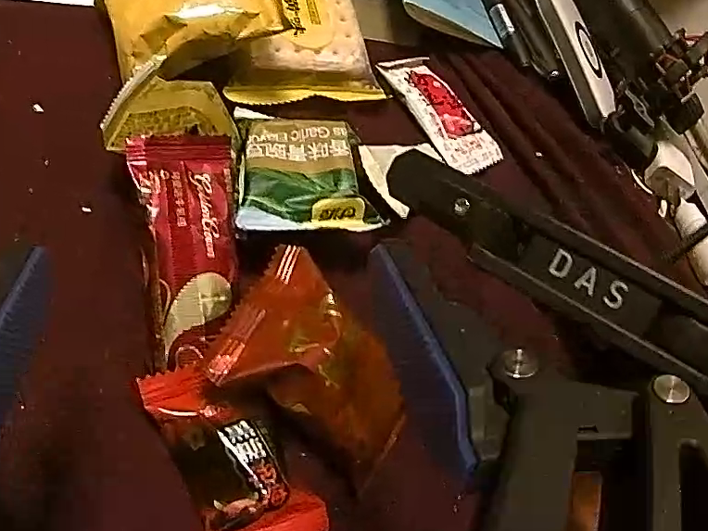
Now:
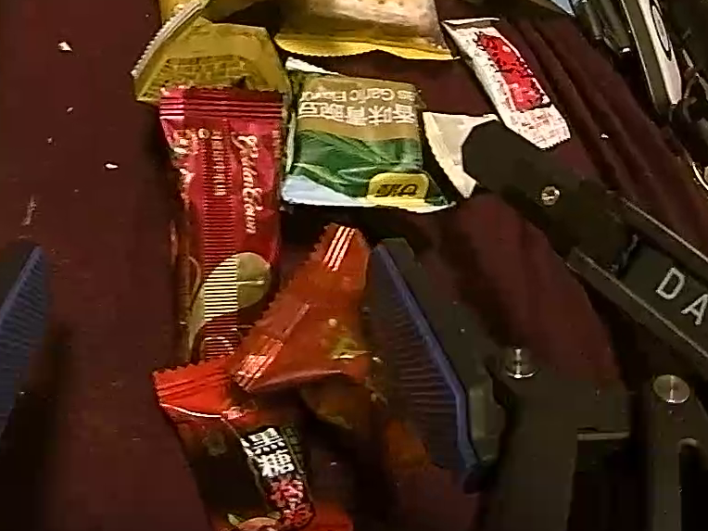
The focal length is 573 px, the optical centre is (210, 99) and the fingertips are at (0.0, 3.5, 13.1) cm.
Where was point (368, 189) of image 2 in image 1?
[311, 214]
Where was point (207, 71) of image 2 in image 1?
[164, 122]
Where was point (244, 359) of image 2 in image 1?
[213, 359]
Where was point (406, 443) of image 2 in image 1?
[360, 423]
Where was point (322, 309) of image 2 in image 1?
[277, 314]
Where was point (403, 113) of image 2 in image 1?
[338, 147]
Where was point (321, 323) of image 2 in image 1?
[276, 325]
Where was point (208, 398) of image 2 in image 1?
[186, 400]
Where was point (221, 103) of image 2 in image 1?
[178, 148]
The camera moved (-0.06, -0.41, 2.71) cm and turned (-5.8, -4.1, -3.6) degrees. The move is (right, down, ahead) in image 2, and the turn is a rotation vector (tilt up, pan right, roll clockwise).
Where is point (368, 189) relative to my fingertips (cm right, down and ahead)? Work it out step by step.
In image 1: (311, 214)
Lens distortion: small
Without the rotation = (311, 214) rotated by (5.8, 4.1, 3.6) degrees = (346, 163)
Parallax in y = 163 - 189 = -26 px
Pixels from centre = 163 - 99 = 64 px
Depth = (focal length * move down - pixels from centre * move ahead) / parallax = (573 * (-0.41) - 64 * 2.71) / (-26) = (-234.93 - 173.44) / (-26) = -408.37 / (-26) = 15.7 cm
Right of the camera: about 4.5 cm
Down from the camera: about 2.6 cm
From the fingertips = (right, down, depth) - fingertips = (4.5, 2.6, 15.7) - (0.0, 3.5, 13.1) = (4.5, -0.9, 2.6) cm
Would the fingertips close on that exact spot? no
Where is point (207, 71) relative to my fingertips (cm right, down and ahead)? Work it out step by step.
In image 1: (164, 122)
Lens distortion: small
Without the rotation = (164, 122) rotated by (5.8, 4.1, 3.6) degrees = (206, 62)
Parallax in y = 62 - 71 = -9 px, too small to triangulate
Depth: about 15.9 cm
Right of the camera = (x - centre x) * depth / focal length = (207 - 210) * 15.9 / 573 = -0.1 cm
Down from the camera = (y - centre y) * depth / focal length = (71 - 99) * 15.9 / 573 = -0.8 cm
From the fingertips = (right, down, depth) - fingertips = (-0.1, -0.8, 15.9) - (0.0, 3.5, 13.1) = (-0.1, -4.3, 2.8) cm
Would the fingertips close on that exact spot? no
